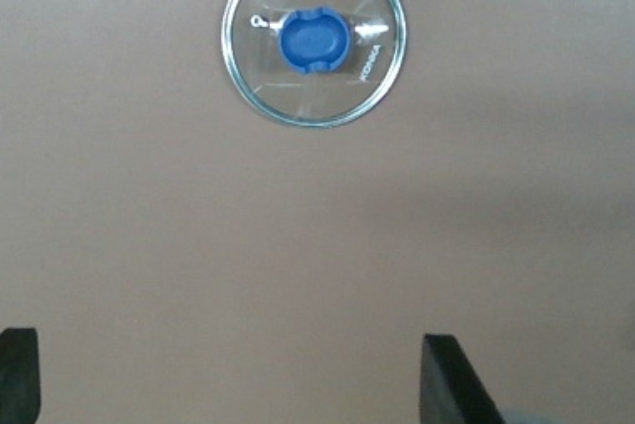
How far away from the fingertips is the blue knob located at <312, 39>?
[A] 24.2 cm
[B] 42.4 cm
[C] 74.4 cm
[B] 42.4 cm
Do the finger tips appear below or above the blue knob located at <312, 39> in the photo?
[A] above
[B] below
[B] below
